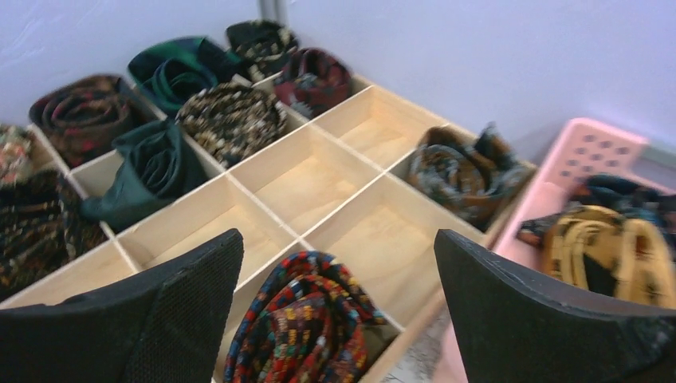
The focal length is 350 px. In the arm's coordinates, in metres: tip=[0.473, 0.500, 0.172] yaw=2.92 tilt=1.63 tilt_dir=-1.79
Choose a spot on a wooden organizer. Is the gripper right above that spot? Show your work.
Wooden organizer: pixel (317, 195)
Spot straight below the gripper: (340, 332)
Offset right in the image ≈ -0.026 m
Offset up in the image ≈ 0.170 m
Image right, in the arm's axes = (cos(yaw), sin(yaw)) = (cos(2.92), sin(2.92)) = (-0.976, 0.220)
Image up, in the arm's axes = (-sin(yaw), cos(yaw)) = (-0.220, -0.976)
Move = offset right × image right + offset up × image up = -0.026 × (-0.976, 0.220) + 0.170 × (-0.220, -0.976) = (-0.012, -0.172) m
Goal = tip + move = (0.473, 0.500) + (-0.012, -0.172) = (0.461, 0.328) m
Length of the move = √((-0.012)² + (-0.172)²) = 0.172 m
Lined up (within 0.02 m)? 0.172 ≥ 0.02, so no
